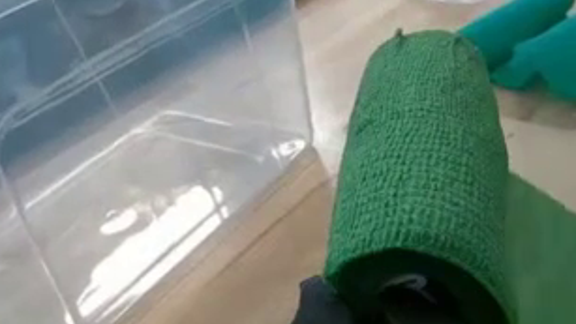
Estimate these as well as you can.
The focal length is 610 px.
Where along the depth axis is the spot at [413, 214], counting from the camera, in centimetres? 9.7 cm.
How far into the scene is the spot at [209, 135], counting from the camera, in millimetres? 294 mm.
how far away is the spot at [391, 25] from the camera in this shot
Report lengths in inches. 18.9 in.
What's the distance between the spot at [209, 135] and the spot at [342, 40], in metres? 0.218 m.
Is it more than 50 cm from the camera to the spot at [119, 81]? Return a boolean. False
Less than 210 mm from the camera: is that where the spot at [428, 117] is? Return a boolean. True
